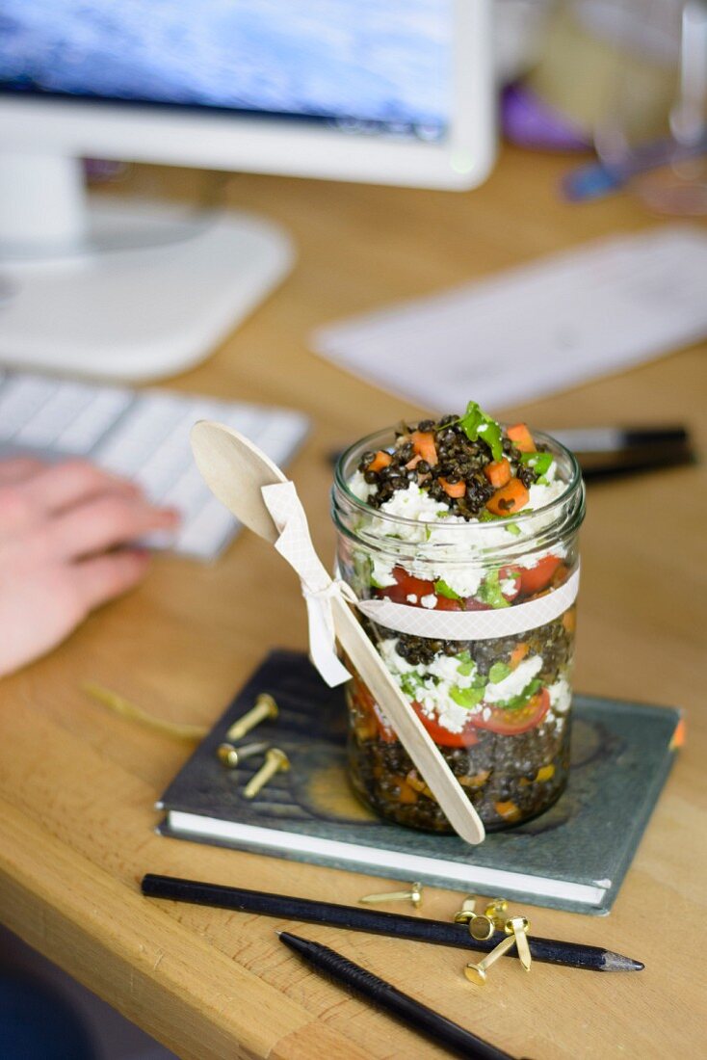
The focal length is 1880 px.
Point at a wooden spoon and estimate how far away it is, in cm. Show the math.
Pixel: (248, 506)
Endpoints: (203, 420), (481, 839)
Apparent span = sqrt((481 - 203)^2 + (839 - 420)^2) = 503 px
Physical span: about 16.6 cm
Depth = focal length * physical span / apparent span = 1880 * 16.6 / 503 = 62.0 cm
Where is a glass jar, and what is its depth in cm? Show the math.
Pixel: (465, 645)
Endpoints: (392, 432), (487, 829)
Apparent span = sqrt((487 - 392)^2 + (829 - 432)^2) = 408 px
Physical span: about 13.6 cm
Depth = focal length * physical span / apparent span = 1880 * 13.6 / 408 = 62.7 cm
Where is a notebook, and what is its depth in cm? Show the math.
Pixel: (390, 850)
Endpoints: (174, 782), (649, 816)
Apparent span = sqrt((649 - 174)^2 + (816 - 782)^2) = 476 px
Physical span: about 16.8 cm
Depth = focal length * physical span / apparent span = 1880 * 16.8 / 476 = 66.4 cm
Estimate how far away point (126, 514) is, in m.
0.81
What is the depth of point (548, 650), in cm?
63.3
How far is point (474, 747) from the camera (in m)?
0.63
